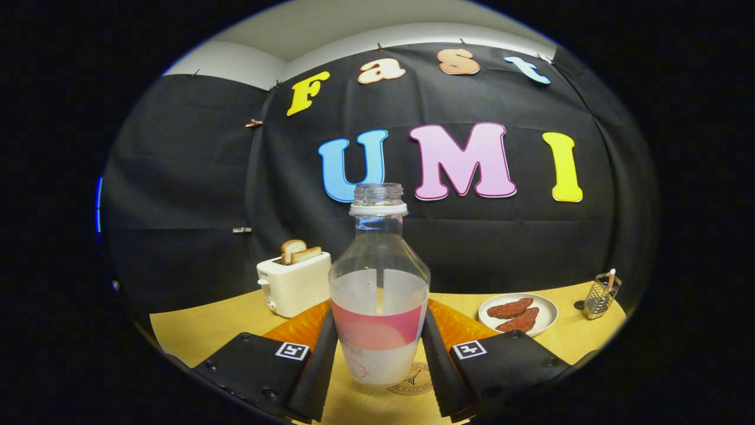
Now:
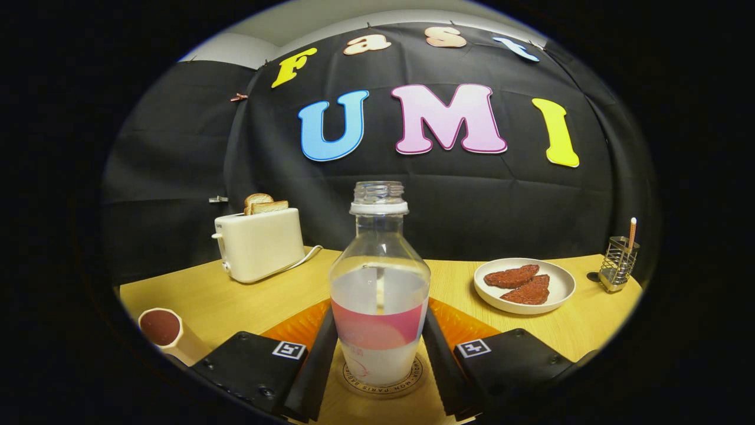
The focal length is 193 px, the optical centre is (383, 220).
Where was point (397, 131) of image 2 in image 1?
[416, 177]
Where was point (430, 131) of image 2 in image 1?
[447, 177]
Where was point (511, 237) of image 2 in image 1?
[516, 271]
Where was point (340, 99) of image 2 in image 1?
[359, 138]
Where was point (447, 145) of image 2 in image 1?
[462, 191]
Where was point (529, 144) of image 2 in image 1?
[537, 183]
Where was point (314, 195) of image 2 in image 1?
[339, 234]
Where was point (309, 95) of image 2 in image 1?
[328, 130]
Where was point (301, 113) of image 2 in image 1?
[320, 149]
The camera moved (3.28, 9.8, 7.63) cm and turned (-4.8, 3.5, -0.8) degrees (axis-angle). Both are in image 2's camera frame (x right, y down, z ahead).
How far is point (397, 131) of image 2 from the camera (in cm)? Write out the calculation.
Same point in image 1: (416, 177)
Lens distortion: too large to triangulate
Depth ≈ 54.1 cm
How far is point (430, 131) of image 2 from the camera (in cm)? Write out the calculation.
Same point in image 1: (447, 177)
Lens distortion: too large to triangulate
Depth ≈ 51.0 cm
